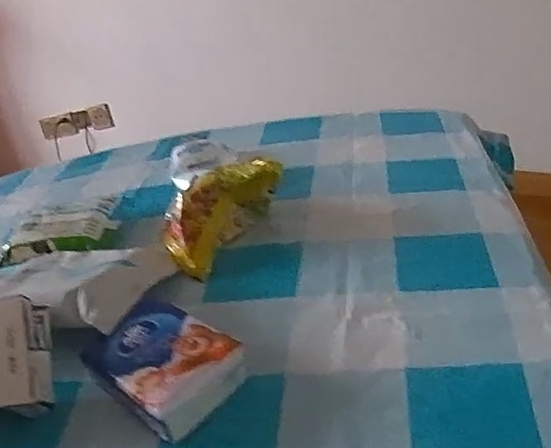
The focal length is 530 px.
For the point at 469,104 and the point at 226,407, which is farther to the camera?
the point at 469,104

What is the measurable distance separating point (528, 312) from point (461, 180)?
14.7 centimetres

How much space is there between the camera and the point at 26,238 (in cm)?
36.7

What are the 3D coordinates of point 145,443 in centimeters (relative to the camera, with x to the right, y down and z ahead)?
(-6.1, 9.6, 21.8)

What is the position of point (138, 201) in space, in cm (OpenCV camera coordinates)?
(-11.3, -2.2, 42.8)

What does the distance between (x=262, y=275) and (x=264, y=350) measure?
6.2cm

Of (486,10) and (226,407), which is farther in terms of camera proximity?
(486,10)

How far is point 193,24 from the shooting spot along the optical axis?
150.2 centimetres

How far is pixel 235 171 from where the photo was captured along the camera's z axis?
0.345 metres

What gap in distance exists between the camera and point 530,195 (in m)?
1.433

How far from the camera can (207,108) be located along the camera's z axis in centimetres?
164.5

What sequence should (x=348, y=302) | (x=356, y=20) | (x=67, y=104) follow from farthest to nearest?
(x=67, y=104)
(x=356, y=20)
(x=348, y=302)

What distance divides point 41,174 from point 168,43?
1.131 m

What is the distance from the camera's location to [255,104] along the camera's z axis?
5.230 feet

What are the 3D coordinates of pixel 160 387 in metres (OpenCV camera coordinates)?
(-0.050, 0.067, 0.212)

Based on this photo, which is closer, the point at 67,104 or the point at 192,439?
the point at 192,439

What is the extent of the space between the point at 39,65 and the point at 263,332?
181.6cm

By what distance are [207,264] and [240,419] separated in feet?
0.395

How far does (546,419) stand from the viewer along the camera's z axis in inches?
7.43

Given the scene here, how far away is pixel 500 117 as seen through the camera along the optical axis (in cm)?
137.2

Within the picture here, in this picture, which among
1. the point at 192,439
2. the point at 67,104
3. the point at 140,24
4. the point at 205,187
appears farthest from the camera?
the point at 67,104

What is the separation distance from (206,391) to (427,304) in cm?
12.1

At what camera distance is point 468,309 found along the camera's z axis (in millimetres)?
253
